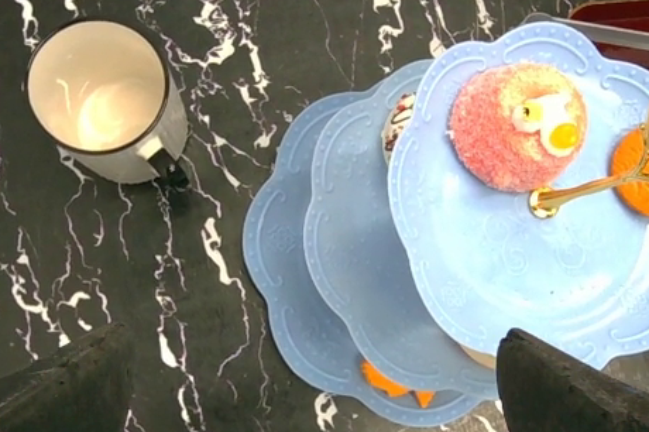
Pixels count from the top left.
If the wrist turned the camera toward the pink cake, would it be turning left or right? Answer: Right.
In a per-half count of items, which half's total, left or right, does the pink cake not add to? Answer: Left.
